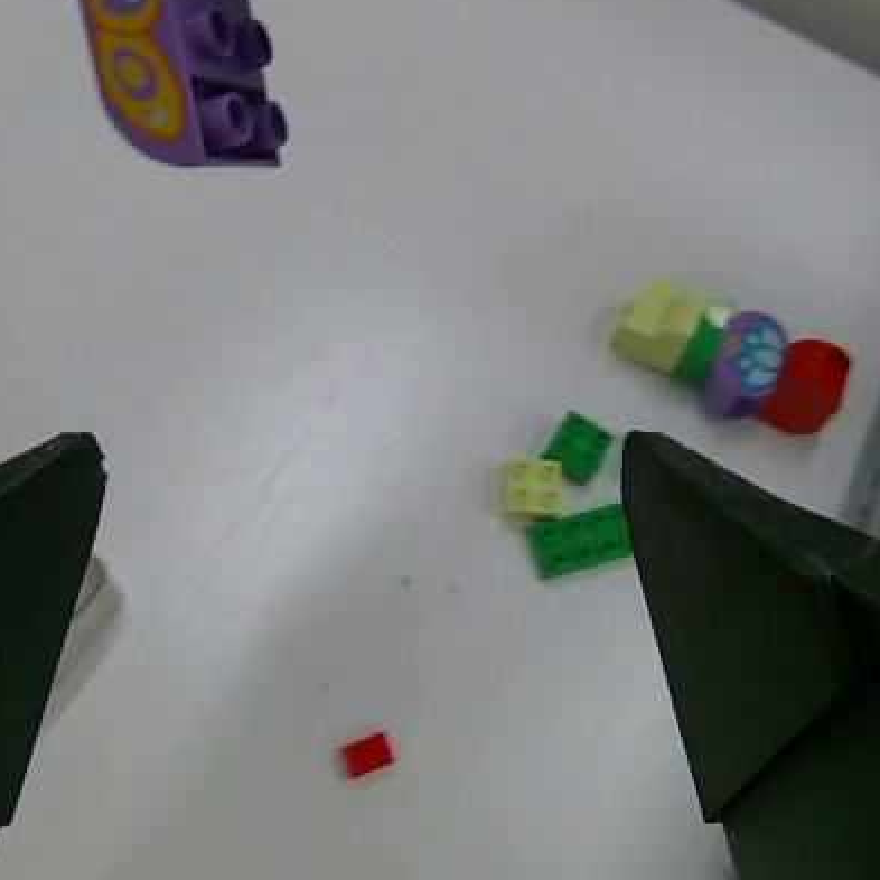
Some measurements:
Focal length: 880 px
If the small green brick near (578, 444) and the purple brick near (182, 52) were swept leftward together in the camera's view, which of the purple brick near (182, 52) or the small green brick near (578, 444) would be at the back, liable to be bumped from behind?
the small green brick
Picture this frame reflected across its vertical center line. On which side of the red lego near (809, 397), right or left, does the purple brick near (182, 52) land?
right
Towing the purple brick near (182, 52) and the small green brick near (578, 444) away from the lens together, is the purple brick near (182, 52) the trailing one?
yes
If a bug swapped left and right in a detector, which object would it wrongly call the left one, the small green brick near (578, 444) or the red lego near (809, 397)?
the red lego
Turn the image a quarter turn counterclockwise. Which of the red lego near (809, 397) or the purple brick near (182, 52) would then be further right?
the red lego
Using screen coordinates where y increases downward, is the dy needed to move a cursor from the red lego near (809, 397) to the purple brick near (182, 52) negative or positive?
negative
